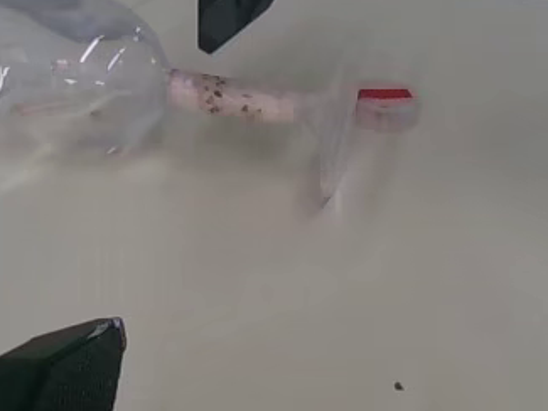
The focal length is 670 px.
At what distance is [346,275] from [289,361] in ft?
0.160

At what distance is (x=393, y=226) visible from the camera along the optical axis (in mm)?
267

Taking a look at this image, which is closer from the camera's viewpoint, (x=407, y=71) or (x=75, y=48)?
(x=75, y=48)

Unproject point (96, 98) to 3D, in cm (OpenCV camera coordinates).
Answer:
(-7.2, -4.3, 27.8)

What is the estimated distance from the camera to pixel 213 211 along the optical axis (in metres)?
0.270

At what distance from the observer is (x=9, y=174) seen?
28.7 cm

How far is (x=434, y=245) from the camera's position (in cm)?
25.7

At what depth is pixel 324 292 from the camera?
0.760ft

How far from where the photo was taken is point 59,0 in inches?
11.35

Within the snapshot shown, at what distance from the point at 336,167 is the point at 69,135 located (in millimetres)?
115

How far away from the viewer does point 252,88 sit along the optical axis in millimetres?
274

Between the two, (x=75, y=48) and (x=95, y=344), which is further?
(x=75, y=48)

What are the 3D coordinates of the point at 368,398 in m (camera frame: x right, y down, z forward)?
(0.028, 0.057, 0.191)

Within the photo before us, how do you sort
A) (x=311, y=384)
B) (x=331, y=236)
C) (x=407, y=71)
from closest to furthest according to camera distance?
1. (x=311, y=384)
2. (x=331, y=236)
3. (x=407, y=71)

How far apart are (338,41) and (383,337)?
0.261m

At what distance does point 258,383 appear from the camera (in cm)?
19.4

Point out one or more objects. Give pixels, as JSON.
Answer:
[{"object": "glass", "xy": [73, 76]}]

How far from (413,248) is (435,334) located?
0.047m
